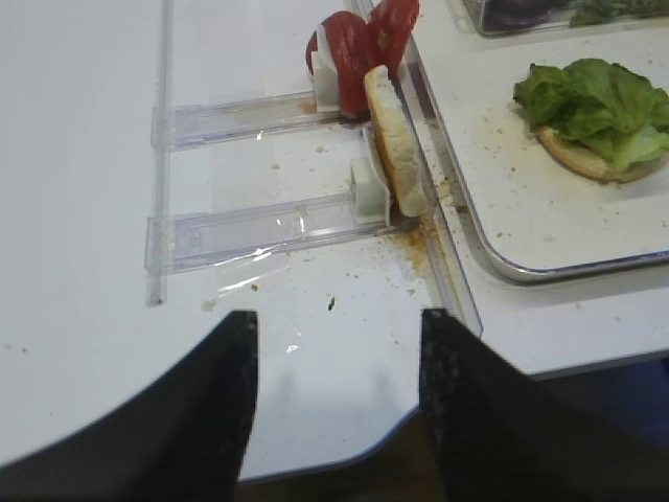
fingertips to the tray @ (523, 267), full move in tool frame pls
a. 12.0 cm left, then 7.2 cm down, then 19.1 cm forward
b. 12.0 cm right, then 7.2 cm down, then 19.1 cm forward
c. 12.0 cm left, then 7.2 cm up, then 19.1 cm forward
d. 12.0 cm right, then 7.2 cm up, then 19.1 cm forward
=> b
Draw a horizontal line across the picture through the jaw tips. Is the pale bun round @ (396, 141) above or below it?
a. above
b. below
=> a
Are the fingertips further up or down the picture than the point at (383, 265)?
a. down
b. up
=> a
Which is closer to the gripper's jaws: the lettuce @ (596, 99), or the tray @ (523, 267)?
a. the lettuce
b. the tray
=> b
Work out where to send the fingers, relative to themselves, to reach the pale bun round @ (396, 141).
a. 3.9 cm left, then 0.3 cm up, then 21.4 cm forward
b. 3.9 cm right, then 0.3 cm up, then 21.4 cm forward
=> b
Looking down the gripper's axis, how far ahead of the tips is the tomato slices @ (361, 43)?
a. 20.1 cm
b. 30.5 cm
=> b
